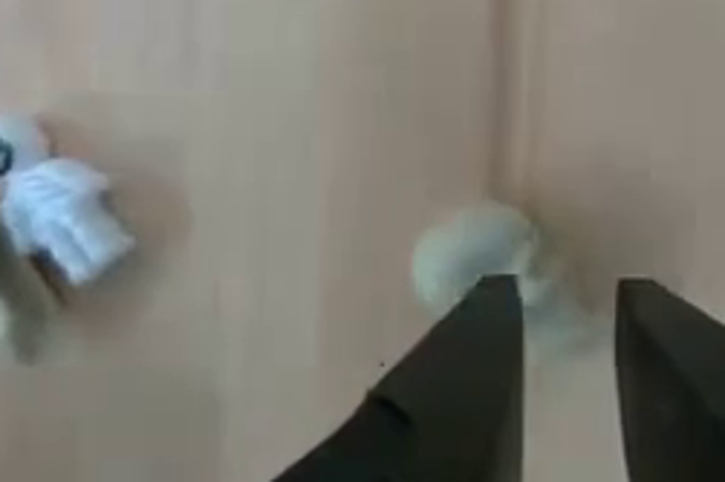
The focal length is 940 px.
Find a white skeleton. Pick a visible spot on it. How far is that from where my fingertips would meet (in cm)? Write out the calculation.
Where the fingertips would meet: at (571, 319), depth ≈ 11.0 cm
White skeleton: at (56, 217), depth ≈ 17.2 cm
Forward = object depth - fingertip depth = 17.2 - 11.0 = 6.2 cm
Right of the fingertips ≈ -8.9 cm
Down from the fingertips ≈ -0.8 cm
Distance = √(forward² + right² + down²) = √(6.2² + (-8.9)² + (-0.8)²) = 10.9 cm
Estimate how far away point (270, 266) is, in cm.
17.8
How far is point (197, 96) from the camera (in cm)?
17.6
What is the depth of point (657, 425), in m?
0.087
